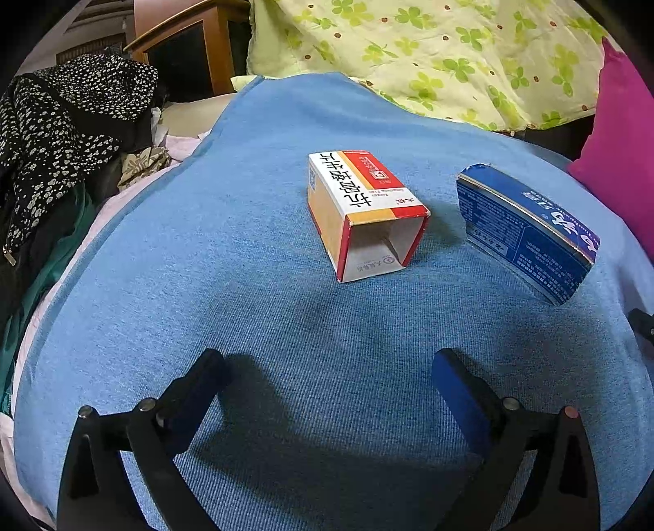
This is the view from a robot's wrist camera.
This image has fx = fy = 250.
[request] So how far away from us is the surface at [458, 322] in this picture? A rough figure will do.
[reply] 12 cm
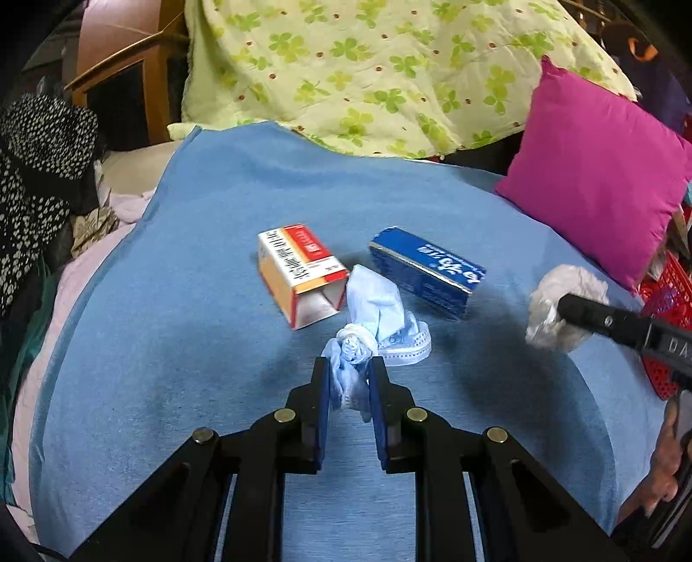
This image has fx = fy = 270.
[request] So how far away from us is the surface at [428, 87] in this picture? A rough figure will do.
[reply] 64 cm
